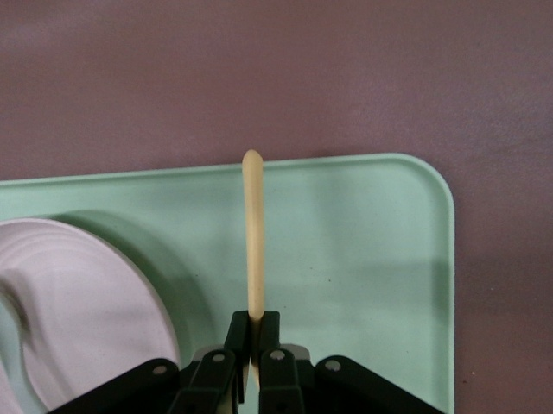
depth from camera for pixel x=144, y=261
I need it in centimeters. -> 23.5
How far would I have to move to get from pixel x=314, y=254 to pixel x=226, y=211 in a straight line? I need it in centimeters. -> 6.3
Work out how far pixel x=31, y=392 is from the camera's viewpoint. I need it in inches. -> 9.5
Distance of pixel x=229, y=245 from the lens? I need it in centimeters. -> 22.2
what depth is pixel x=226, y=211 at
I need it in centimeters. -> 21.9
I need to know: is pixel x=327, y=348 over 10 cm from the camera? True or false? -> True.
